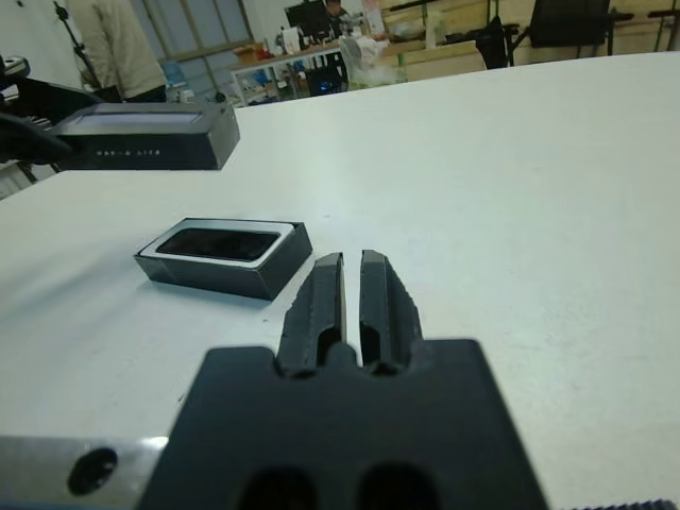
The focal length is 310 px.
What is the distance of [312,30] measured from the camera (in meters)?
3.467

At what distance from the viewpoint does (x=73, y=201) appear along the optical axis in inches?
17.03

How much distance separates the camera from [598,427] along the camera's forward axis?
0.299 feet

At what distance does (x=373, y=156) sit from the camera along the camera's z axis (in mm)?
326

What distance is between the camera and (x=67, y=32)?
104.30 inches

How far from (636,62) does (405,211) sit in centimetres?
45.4

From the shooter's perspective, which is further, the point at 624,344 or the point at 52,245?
the point at 52,245

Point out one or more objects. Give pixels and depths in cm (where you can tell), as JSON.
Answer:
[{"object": "box", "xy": [223, 274], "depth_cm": 17.5}, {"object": "person", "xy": [117, 49]}]

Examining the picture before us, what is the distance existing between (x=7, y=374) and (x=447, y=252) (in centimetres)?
25.0

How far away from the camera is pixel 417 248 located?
0.600 feet

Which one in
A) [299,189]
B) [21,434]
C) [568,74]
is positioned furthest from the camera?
[568,74]

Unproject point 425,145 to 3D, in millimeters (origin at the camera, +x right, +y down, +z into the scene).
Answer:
(76, -131, 323)

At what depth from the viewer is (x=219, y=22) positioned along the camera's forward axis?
3.955 meters

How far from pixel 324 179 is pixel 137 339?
0.206 m

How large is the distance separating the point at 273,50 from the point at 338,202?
166.98 inches

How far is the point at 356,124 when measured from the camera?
17.32 inches

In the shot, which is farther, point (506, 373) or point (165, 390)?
point (165, 390)

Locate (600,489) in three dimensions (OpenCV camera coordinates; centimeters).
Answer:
(6.5, 5.6, 7.9)
